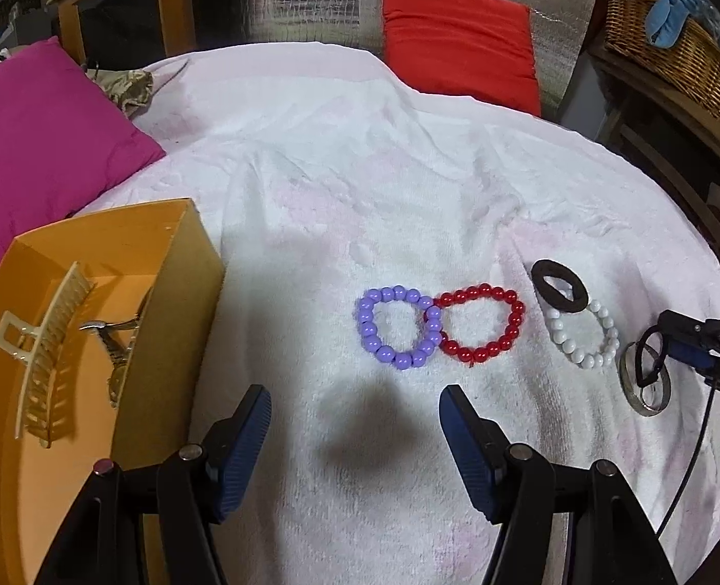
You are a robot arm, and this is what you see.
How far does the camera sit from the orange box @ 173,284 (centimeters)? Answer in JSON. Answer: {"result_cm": 12.1}
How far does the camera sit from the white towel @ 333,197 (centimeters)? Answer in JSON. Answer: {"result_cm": 23.3}
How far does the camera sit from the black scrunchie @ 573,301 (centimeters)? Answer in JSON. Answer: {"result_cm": 18.3}
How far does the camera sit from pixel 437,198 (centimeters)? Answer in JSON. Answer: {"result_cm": 24.5}
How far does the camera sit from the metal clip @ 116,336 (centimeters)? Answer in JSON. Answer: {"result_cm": 15.0}
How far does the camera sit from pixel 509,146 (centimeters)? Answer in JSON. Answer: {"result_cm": 34.5}
